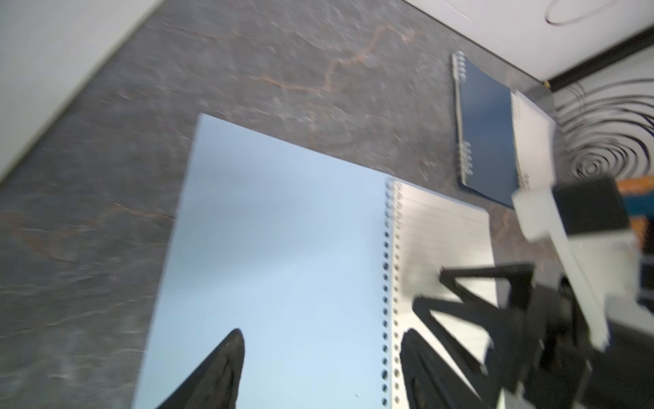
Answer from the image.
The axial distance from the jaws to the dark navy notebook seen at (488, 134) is 0.308 m.
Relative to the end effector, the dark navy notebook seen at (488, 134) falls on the right.
